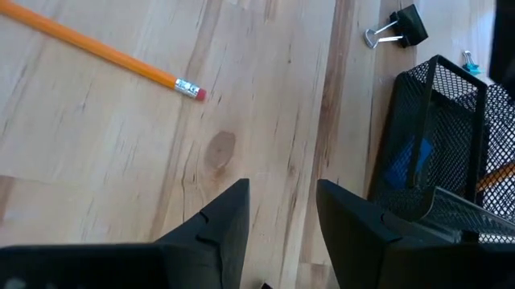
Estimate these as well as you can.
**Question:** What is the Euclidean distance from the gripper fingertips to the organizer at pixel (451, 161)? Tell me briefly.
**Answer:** About 18.1 centimeters.

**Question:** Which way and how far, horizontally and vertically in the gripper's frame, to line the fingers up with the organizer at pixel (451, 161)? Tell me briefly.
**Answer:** The gripper should go 14.6 centimeters right and 3.3 centimeters down.

